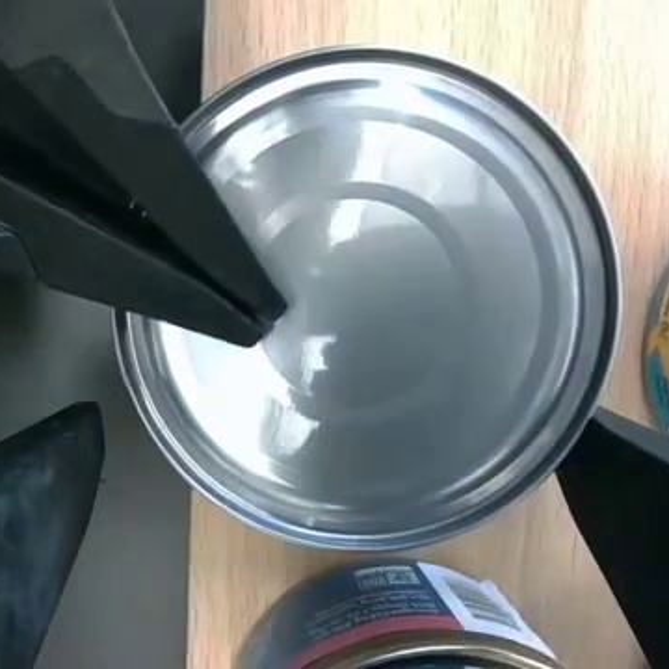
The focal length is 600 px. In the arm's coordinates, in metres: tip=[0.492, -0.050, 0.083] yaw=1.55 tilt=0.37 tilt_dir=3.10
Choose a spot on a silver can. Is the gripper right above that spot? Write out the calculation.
Silver can: pixel (370, 296)
Spot straight below the gripper: (340, 436)
Gap right in the image ≈ 0.005 m
Gap up in the image ≈ 0.026 m
Image right, in the arm's axes = (cos(yaw), sin(yaw)) = (cos(1.55), sin(1.55)) = (0.021, 1.000)
Image up, in the arm's axes = (-sin(yaw), cos(yaw)) = (-1.000, 0.021)
Move = gap right × image right + gap up × image up = 0.005 × (0.021, 1.000) + 0.026 × (-1.000, 0.021) = (-0.026, 0.006) m
Target = tip + move = (0.492, -0.050) + (-0.026, 0.006) = (0.466, -0.044) m
Distance to move = √((-0.026)² + 0.006²) = 0.027 m
Lined up (within 0.02 m)? 0.027 ≥ 0.02, so no
